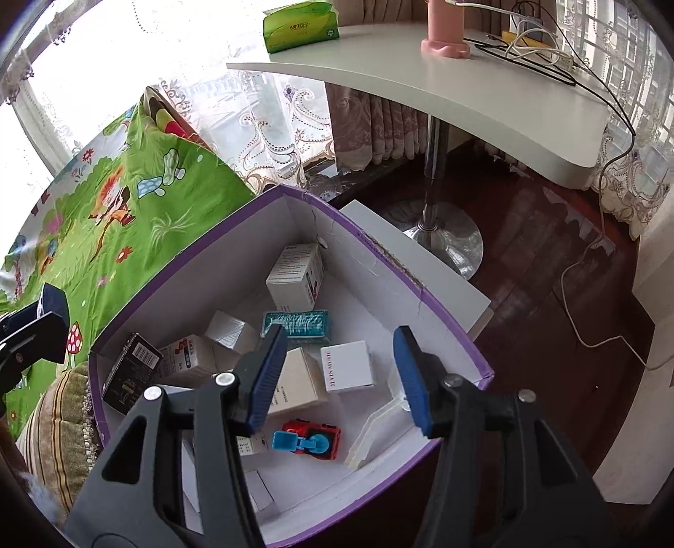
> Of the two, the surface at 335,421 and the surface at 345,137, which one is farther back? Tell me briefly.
It would be the surface at 345,137.
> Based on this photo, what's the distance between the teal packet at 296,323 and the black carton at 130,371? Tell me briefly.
Roughly 18.8 cm in a straight line.
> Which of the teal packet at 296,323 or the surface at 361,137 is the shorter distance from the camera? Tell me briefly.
Going with the teal packet at 296,323.
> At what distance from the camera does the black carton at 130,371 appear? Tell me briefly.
Roughly 17.7 cm.
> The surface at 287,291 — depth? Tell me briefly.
Somewhere near 24.4 cm.
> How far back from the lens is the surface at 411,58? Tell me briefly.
It's about 20.2 cm away.
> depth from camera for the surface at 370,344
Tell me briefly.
It's roughly 25.6 cm from the lens.
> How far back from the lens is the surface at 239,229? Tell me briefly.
Roughly 23.8 cm from the viewpoint.
